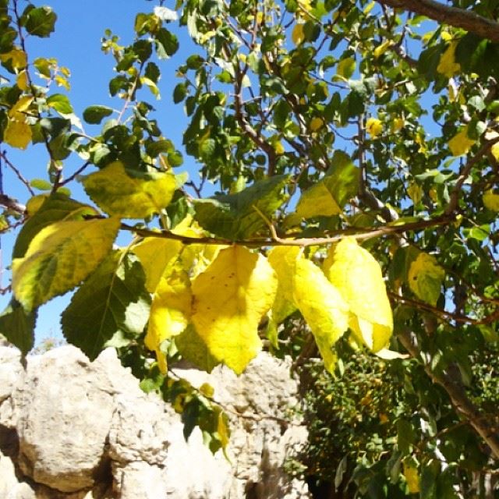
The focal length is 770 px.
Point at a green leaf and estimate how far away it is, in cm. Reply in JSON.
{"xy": [61, 259], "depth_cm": 41.1}
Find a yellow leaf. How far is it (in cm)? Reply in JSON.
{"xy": [232, 305], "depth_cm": 45.6}
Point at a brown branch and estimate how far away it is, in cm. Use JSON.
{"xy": [289, 240], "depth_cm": 49.2}
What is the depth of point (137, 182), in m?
0.443
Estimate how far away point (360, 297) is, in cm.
45.7
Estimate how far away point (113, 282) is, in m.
0.466
